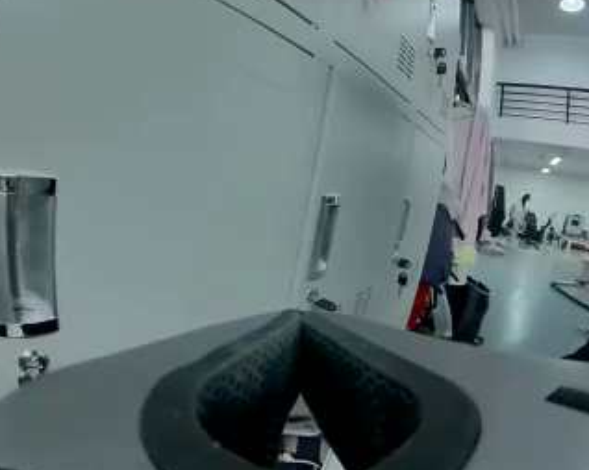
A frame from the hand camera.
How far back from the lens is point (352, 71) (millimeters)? Point (352, 71) sits 304 mm from the camera.
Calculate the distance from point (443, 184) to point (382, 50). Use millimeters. The 3D distance between point (443, 184) and point (382, 50) comes to 1037 mm.
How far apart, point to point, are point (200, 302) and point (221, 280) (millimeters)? The Euclidean distance from point (200, 302) to point (221, 280) measures 27 mm.
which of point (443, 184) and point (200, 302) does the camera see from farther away Of point (443, 184) and point (200, 302), the more distant from the viewpoint is point (443, 184).
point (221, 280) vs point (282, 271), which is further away Measured from the camera, the farther of point (221, 280) and point (282, 271) is point (282, 271).
